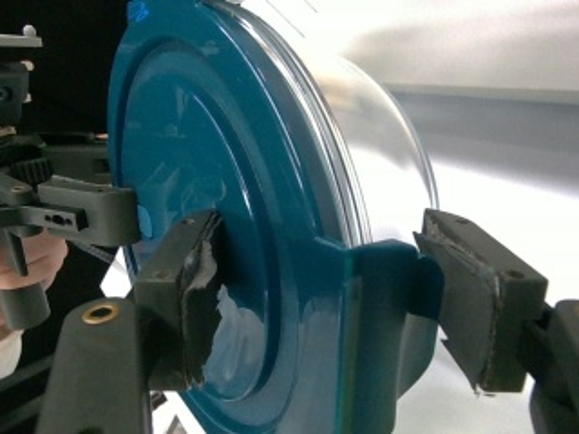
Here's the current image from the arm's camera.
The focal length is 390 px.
> What is the depth value of the surface at [292, 201], in inches? Answer in JSON.
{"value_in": 3.0}
> What is the depth value of the surface at [471, 358], in inches? Answer in JSON.
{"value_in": 2.9}
> What is the depth value of the surface at [370, 349], in inches? Answer in JSON.
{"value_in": 2.8}
> What is the depth value of the surface at [286, 160], in inches? Answer in JSON.
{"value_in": 3.0}
> What is the depth value of the surface at [563, 254], in inches? Answer in JSON.
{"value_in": 6.9}
> What is the depth value of the surface at [561, 402], in inches? Answer in JSON.
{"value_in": 2.4}
